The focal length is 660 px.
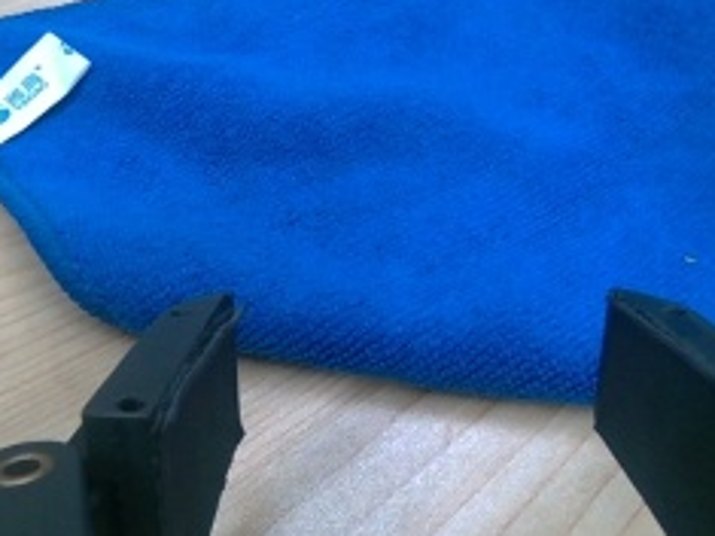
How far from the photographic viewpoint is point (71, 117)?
18.3 cm

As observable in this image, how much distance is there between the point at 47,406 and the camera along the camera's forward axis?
136mm

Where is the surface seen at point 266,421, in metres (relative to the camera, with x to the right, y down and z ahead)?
(-0.019, 0.032, 0.137)

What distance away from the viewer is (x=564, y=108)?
0.635ft

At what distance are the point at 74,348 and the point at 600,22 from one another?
0.186 m

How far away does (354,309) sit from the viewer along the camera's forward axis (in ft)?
0.479

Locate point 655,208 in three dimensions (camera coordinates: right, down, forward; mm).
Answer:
(77, -15, 171)

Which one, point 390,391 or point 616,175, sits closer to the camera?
point 390,391

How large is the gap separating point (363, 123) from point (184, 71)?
5.3 centimetres

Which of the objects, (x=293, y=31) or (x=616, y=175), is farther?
(x=293, y=31)

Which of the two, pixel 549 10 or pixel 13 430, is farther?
pixel 549 10

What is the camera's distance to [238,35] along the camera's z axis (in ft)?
0.691

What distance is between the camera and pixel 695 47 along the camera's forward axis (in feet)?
0.669

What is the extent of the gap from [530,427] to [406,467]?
2.9 centimetres

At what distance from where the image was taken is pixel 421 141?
7.09 inches

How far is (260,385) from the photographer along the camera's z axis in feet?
0.466

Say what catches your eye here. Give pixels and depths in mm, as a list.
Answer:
- white tag (25, 86): 188 mm
